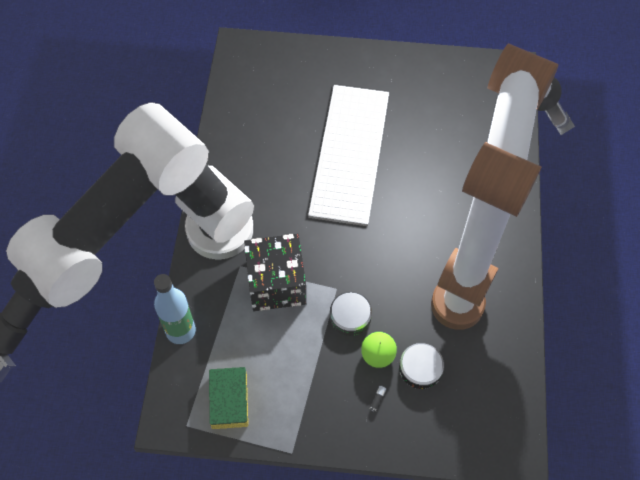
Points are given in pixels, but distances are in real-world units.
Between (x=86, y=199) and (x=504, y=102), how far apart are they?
700 mm

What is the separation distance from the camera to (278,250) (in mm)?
1680

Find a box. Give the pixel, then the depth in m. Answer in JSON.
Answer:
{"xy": [275, 272], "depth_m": 1.657}

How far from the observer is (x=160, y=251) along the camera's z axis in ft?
8.188

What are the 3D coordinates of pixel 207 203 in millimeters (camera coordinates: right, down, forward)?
(-214, -69, 1598)

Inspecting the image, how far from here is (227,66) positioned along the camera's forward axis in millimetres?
2020

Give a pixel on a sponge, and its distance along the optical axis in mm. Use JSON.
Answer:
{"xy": [228, 398], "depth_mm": 1597}

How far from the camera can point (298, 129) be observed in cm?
193.5

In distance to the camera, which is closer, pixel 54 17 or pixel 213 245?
pixel 213 245

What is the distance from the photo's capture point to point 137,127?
139.3cm

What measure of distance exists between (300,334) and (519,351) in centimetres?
44.0

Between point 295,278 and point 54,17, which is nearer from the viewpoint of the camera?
point 295,278

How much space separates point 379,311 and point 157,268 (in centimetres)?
95.9

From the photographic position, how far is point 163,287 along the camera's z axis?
1.492 metres

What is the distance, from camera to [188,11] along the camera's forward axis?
293.8 cm

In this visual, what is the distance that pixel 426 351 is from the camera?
1.646m

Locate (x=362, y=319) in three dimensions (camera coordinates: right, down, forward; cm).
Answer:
(8.5, 15.8, 167.5)

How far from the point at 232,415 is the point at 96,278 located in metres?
0.366

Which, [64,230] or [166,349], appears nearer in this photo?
[64,230]
